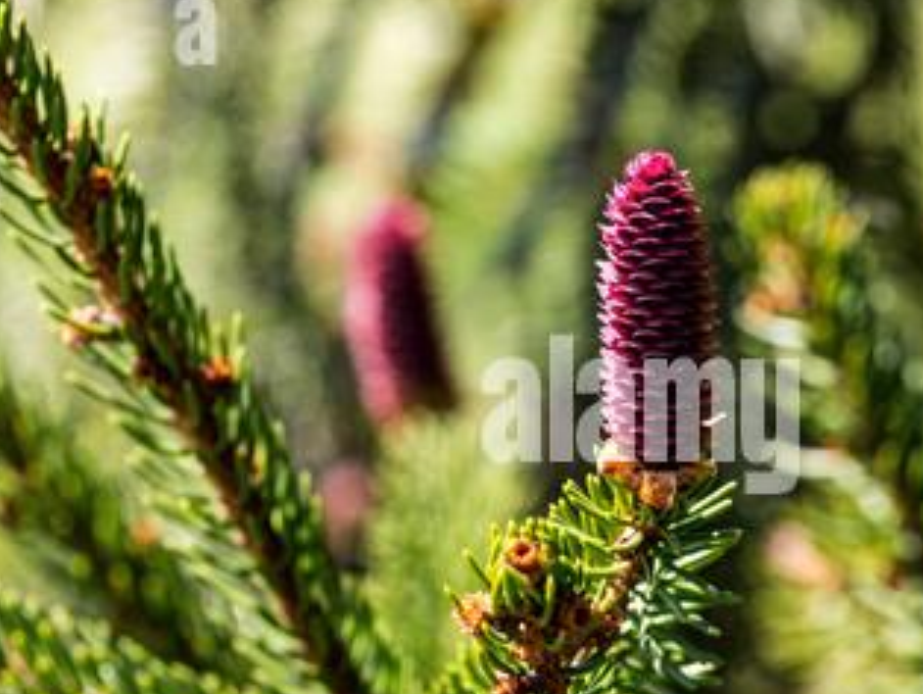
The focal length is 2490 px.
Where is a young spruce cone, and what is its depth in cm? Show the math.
Pixel: (654, 316)
Endpoints: (654, 151), (656, 469)
Apparent size = √((656 − 654)² + (469 − 151)²) = 318 px
Actual size ≈ 4.1 cm
Distance from the camera = focal length × actual size ÷ apparent size = 2490 × 4.1 ÷ 318 = 32.1 cm
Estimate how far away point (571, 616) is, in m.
0.34
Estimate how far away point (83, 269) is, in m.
0.37
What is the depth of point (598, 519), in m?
0.34
